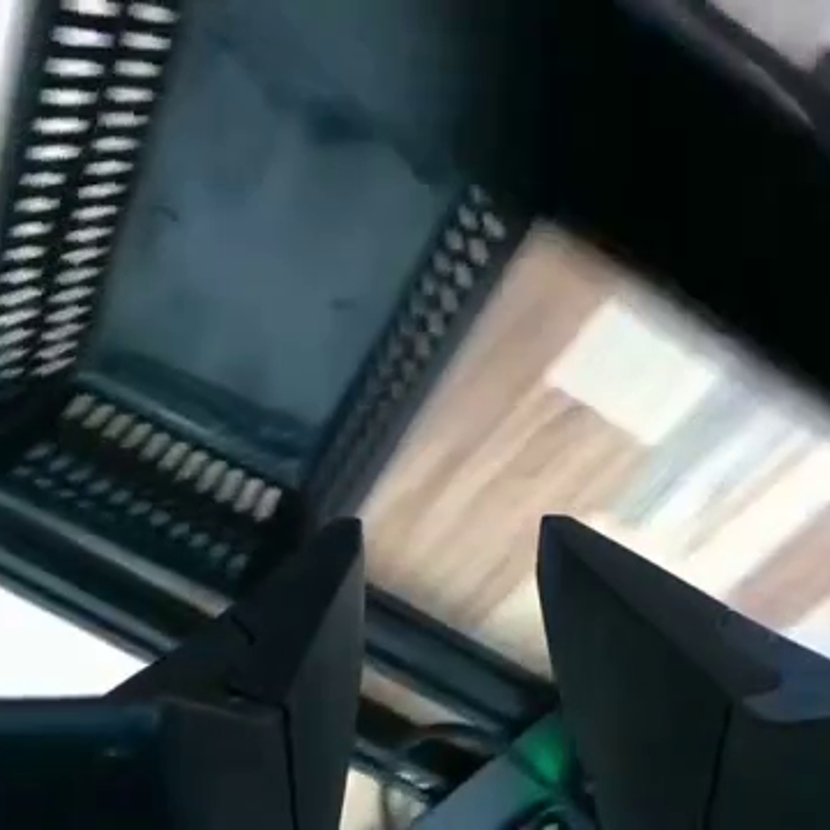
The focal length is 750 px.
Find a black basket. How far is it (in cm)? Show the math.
Position in the image: (243, 257)
Edges: (41, 508), (317, 64)
Size in pixels = √((317 − 41)² + (508 − 64)²) = 523 px
Real size ≈ 15.1 cm
Depth = focal length × real size / size in pixels = 750 × 15.1 / 523 = 21.7 cm
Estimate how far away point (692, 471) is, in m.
0.24
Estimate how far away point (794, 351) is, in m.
0.22
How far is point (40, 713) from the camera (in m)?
0.04
